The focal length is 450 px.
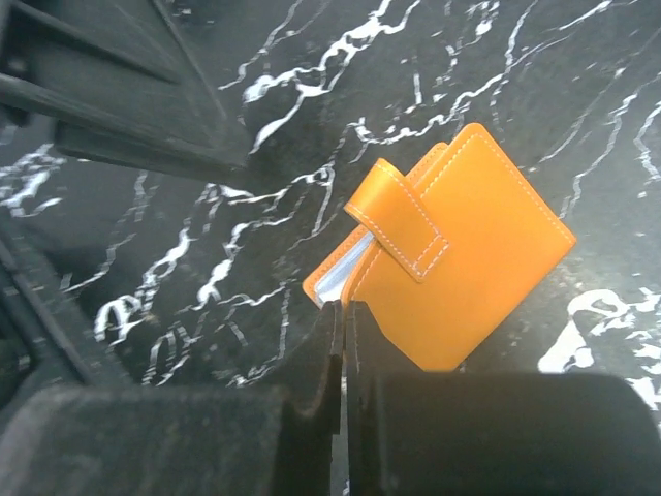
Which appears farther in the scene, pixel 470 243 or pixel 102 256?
pixel 102 256

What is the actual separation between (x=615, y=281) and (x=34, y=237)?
1.184 ft

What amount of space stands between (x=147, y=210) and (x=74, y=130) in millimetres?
98

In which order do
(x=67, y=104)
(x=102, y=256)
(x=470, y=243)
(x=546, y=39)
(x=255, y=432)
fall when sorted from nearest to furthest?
(x=255, y=432), (x=67, y=104), (x=470, y=243), (x=546, y=39), (x=102, y=256)

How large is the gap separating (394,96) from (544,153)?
0.273 ft

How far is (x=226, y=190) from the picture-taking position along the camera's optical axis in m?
0.270

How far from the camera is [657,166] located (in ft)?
0.622

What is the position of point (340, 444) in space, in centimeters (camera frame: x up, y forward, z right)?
(-3.9, 8.7, 0.2)

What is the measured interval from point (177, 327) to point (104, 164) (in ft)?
0.414

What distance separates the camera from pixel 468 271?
0.539ft

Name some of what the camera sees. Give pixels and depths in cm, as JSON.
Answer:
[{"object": "card holder", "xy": [473, 259], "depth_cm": 16.4}]

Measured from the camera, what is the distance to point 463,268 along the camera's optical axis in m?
0.163

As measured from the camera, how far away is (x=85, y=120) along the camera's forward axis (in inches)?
5.68

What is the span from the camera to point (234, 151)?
0.554 feet

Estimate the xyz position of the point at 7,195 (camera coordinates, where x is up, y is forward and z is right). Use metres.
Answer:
(0.039, 0.341, -0.238)

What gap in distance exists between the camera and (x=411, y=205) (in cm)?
15.4

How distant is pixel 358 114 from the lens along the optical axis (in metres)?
0.246

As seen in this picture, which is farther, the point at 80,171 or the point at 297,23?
the point at 80,171
